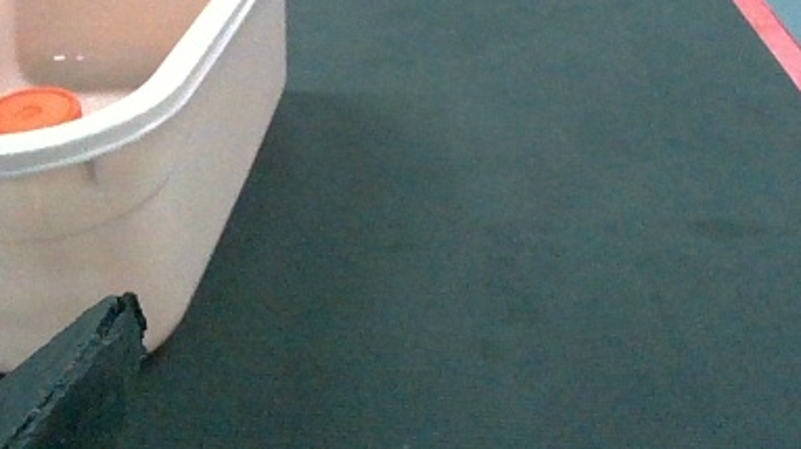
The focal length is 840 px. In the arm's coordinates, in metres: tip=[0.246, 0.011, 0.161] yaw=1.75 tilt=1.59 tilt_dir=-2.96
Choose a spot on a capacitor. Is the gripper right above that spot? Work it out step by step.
Capacitor: pixel (30, 109)
Where the gripper would land: below the image
Error right in the image ≈ -0.189 m
Error up in the image ≈ 0.276 m
Image right, in the arm's axes = (cos(yaw), sin(yaw)) = (cos(1.75), sin(1.75)) = (-0.178, 0.984)
Image up, in the arm's axes = (-sin(yaw), cos(yaw)) = (-0.984, -0.178)
Move = error right * image right + error up * image up = -0.189 * (-0.178, 0.984) + 0.276 * (-0.984, -0.178) = (-0.238, -0.235) m
Goal = tip + move = (0.246, 0.011) + (-0.238, -0.235) = (0.008, -0.224) m
Length of the move = sqrt((-0.238)^2 + (-0.235)^2) = 0.334 m
Lined up (within 0.02 m)? 0.334 >= 0.02, so no
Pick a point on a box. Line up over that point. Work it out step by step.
Box: pixel (216, 9)
Where the gripper would land: below the image
Error right in the image ≈ -0.088 m
Error up in the image ≈ 0.249 m
Image right, in the arm's axes = (cos(yaw), sin(yaw)) = (cos(1.75), sin(1.75)) = (-0.178, 0.984)
Image up, in the arm's axes = (-sin(yaw), cos(yaw)) = (-0.984, -0.178)
Move = error right * image right + error up * image up = -0.088 * (-0.178, 0.984) + 0.249 * (-0.984, -0.178) = (-0.229, -0.131) m
Goal = tip + move = (0.246, 0.011) + (-0.229, -0.131) = (0.017, -0.120) m
Length of the move = sqrt((-0.229)^2 + (-0.131)^2) = 0.264 m
Lined up to begin with (within 0.02 m)? 0.264 >= 0.02, so no
